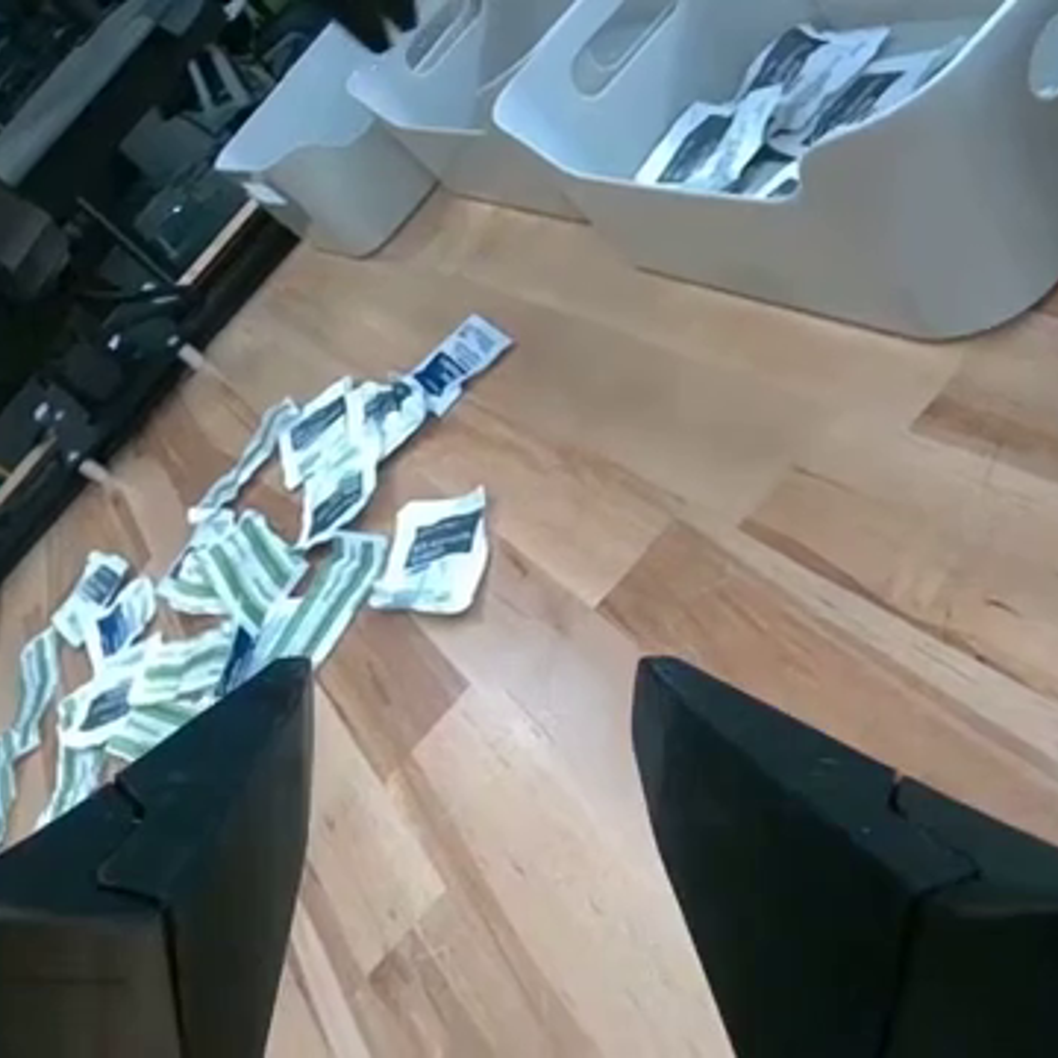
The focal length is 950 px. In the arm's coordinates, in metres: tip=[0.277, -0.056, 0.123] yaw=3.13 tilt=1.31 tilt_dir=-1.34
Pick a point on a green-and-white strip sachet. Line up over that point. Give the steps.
Green-and-white strip sachet: at (251, 562)
Where the gripper would land: (944, 1043)
Error right in the image: about -0.205 m
Error up in the image: about 0.259 m
Image right, in the arm's axes = (cos(yaw), sin(yaw)) = (cos(3.13), sin(3.13)) = (-1.000, 0.012)
Image up, in the arm's axes = (-sin(yaw), cos(yaw)) = (-0.012, -1.000)
Move = error right * image right + error up * image up = -0.205 * (-1.000, 0.012) + 0.259 * (-0.012, -1.000) = (0.202, -0.261) m
New position = tip + move = (0.277, -0.056) + (0.202, -0.261) = (0.479, -0.317) m
Length of the move = sqrt(0.202^2 + (-0.261)^2) = 0.330 m
Lined up to begin with (within 0.02 m)? 0.330 >= 0.02, so no
